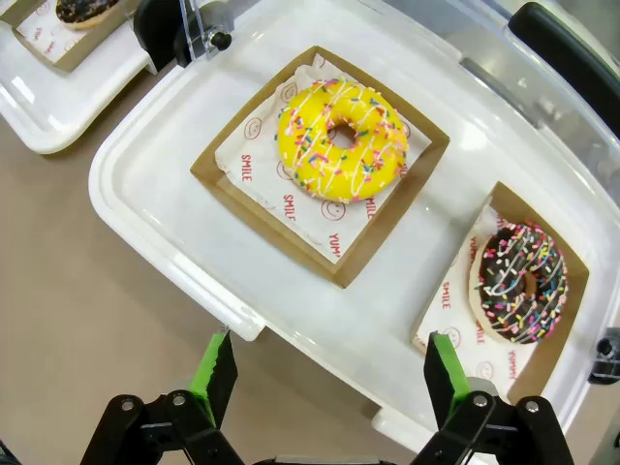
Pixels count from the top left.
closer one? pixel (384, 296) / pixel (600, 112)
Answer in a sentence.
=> That's pixel (600, 112).
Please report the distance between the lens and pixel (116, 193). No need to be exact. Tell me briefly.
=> Looks like 9 in.
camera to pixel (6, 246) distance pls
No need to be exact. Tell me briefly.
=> 9 in, roughly.
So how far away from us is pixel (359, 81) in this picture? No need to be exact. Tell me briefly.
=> 10 in, roughly.
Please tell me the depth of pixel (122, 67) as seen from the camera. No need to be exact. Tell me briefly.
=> 10 in.
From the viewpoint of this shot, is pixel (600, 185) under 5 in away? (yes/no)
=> No
